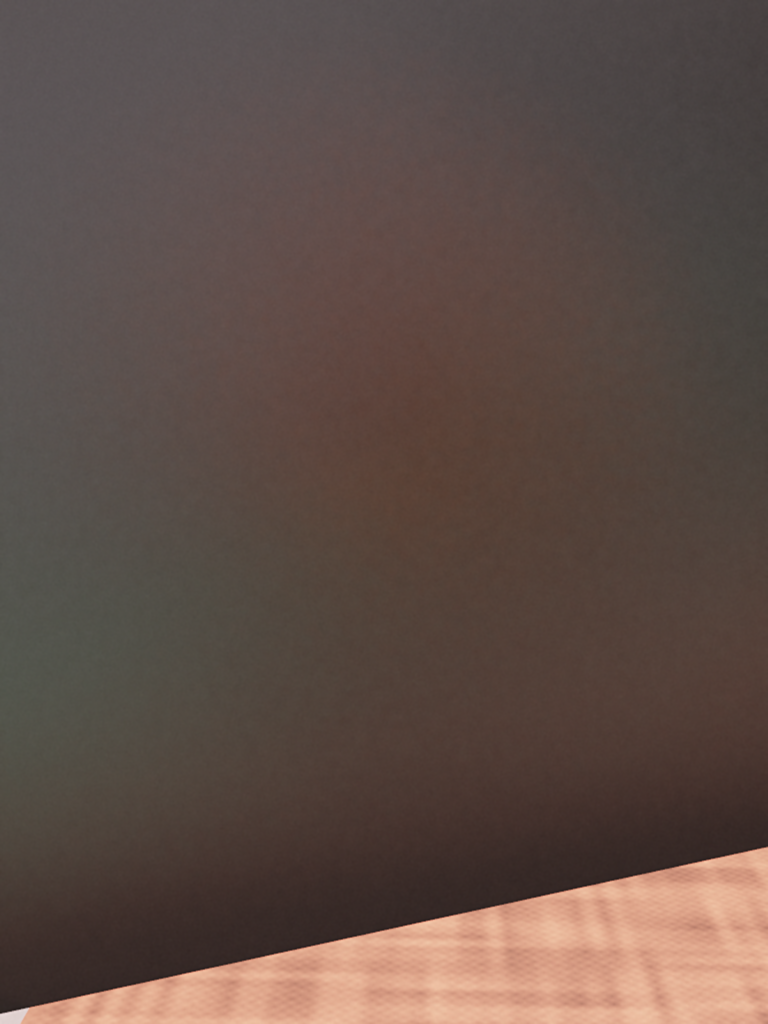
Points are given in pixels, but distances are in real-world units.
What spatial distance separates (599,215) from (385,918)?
3.05 inches

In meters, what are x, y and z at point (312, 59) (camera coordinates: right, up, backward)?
(-0.007, 0.042, -0.130)

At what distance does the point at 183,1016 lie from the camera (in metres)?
0.128

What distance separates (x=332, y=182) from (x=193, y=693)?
0.166 feet

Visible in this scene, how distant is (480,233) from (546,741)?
0.055 m

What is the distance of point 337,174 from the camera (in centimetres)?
13.3

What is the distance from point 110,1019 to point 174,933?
0.011 meters

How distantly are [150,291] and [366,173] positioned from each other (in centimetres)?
2.5

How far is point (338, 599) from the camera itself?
0.455 feet

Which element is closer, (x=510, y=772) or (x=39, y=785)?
(x=39, y=785)

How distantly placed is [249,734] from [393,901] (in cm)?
2.6

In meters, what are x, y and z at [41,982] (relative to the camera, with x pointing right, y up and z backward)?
(-0.032, -0.044, -0.130)

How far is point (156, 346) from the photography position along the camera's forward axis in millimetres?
127

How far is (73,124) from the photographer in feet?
0.398

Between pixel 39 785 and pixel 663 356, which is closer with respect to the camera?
pixel 39 785

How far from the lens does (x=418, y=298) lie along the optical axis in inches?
5.44

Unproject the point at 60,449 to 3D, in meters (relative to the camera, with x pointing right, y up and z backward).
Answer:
(-0.029, 0.006, -0.124)

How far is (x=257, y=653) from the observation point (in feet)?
0.445

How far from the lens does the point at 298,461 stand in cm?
13.5

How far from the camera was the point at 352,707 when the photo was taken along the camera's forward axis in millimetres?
141
